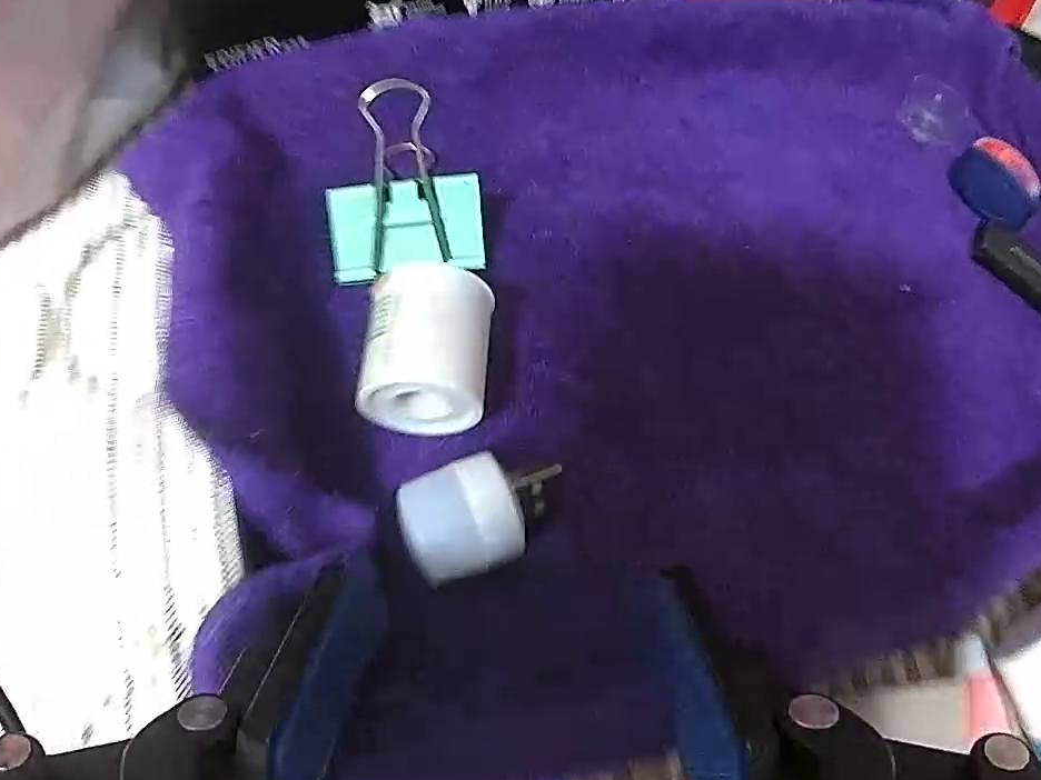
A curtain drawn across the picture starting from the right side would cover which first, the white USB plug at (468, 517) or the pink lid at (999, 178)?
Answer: the pink lid
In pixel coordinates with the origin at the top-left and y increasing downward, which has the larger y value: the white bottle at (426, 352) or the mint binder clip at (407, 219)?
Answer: the white bottle
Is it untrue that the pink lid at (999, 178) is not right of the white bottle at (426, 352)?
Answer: yes
